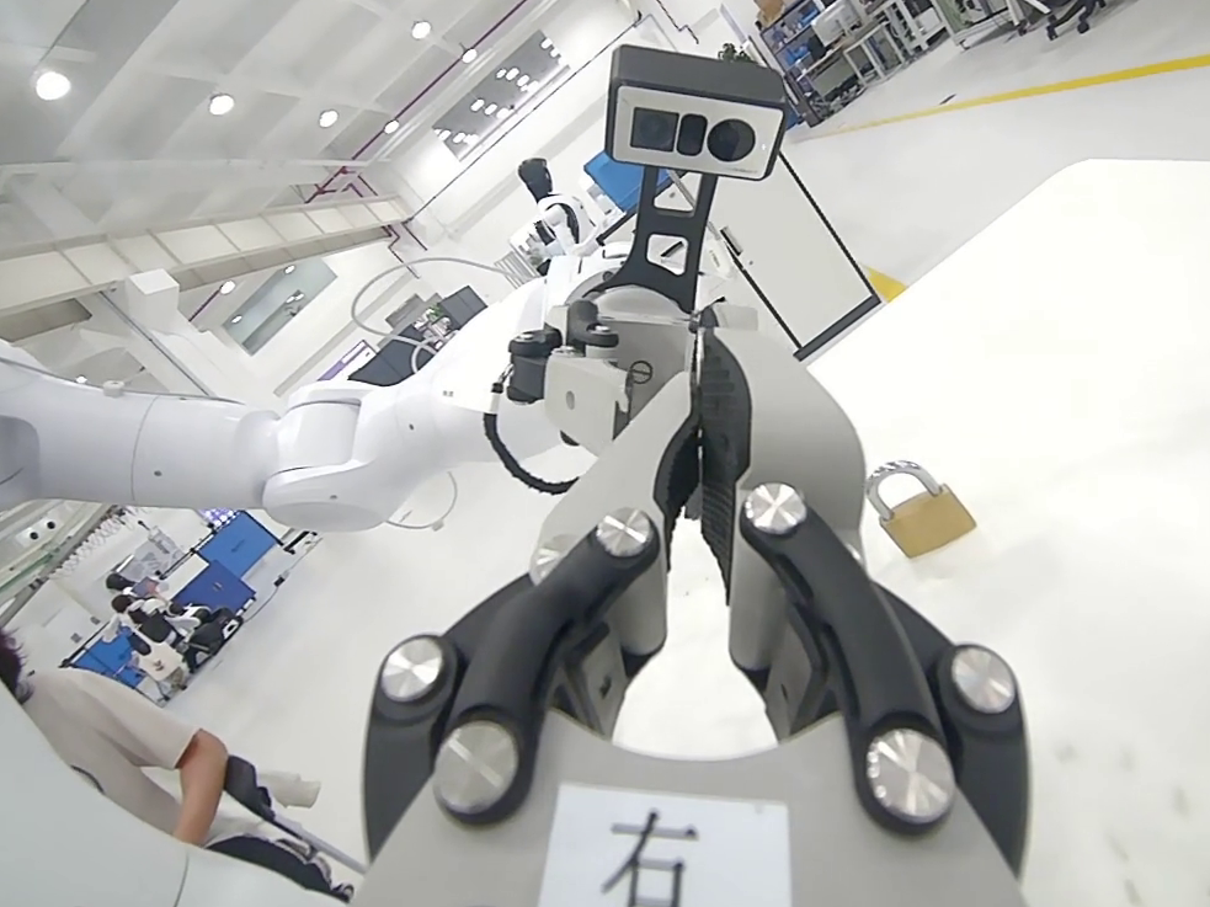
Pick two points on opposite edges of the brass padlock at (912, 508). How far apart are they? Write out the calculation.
Real span ~ 4.2 cm
Edges: (885, 529), (945, 484)
Span in pixels = sqrt((945 - 885)**2 + (529 - 484)**2) = 75 px
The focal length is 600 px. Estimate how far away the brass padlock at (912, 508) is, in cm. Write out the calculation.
Distance = focal length * real span / span in pixels = 600 * 4.2 / 75 = 33.6 cm
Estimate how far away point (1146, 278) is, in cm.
37.4
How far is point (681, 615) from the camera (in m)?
0.464
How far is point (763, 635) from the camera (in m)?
0.087
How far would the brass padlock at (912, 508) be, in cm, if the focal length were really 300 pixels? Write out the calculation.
Distance = focal length * real span / span in pixels = 300 * 4.2 / 75 = 16.8 cm
